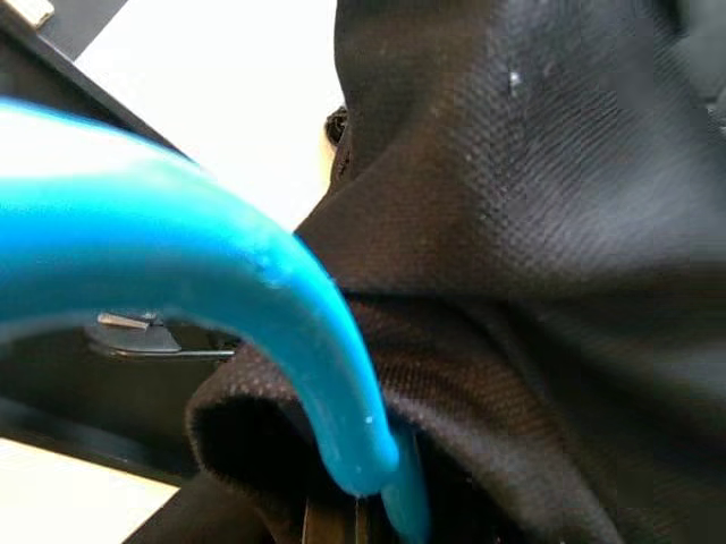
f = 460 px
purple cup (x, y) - not found
pixel of the blue hook - (228, 282)
